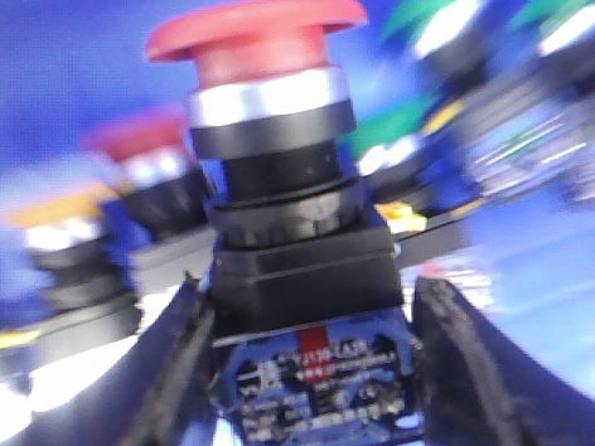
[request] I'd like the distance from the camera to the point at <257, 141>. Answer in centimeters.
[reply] 10.3cm.
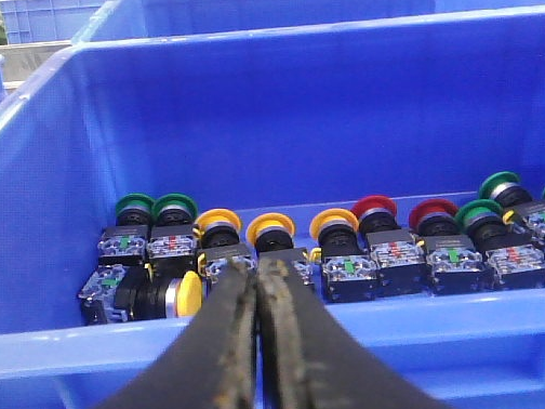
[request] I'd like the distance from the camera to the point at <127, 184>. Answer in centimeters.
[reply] 45.3cm.
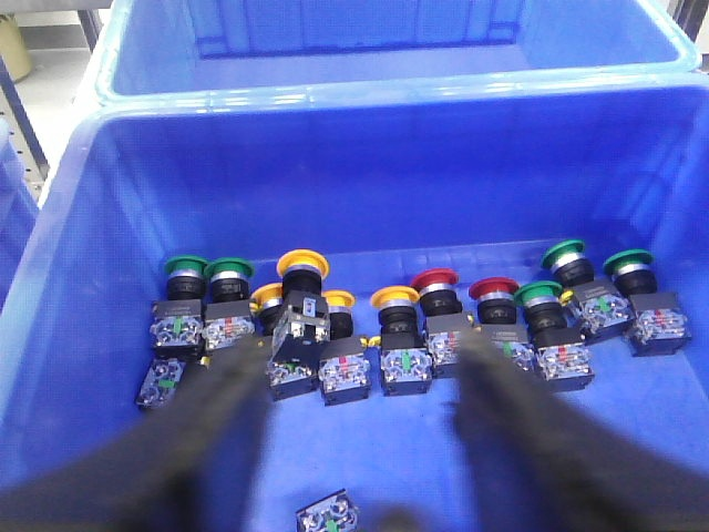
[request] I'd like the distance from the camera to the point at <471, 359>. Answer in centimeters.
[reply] 10.0cm.
